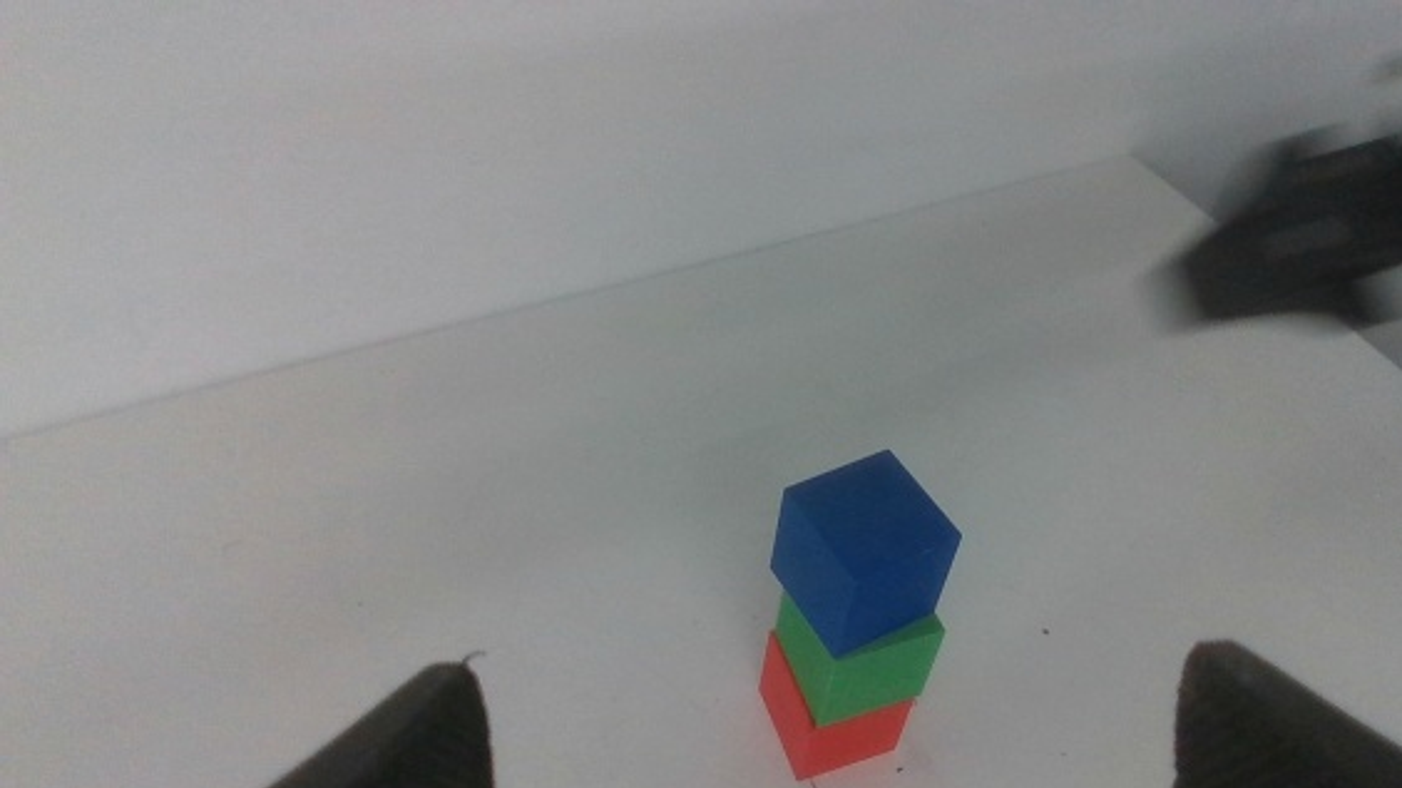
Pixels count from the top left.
<question>I'm curious how wide the blue cube at [863, 543] is.</question>
<answer>0.068 meters</answer>
<question>From this vantage point, how far off is the green cube at [871, 679]?</question>
<answer>0.463 meters</answer>
